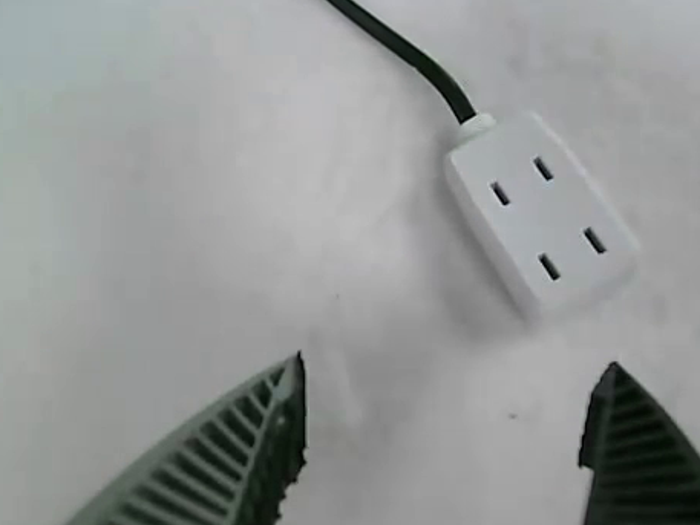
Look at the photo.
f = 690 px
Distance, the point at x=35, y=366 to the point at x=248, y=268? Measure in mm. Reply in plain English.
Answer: The distance separating the point at x=35, y=366 and the point at x=248, y=268 is roughly 70 mm.
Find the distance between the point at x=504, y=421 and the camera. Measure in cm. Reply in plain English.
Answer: Relative to the camera, the point at x=504, y=421 sits at a depth of 17.1 cm.
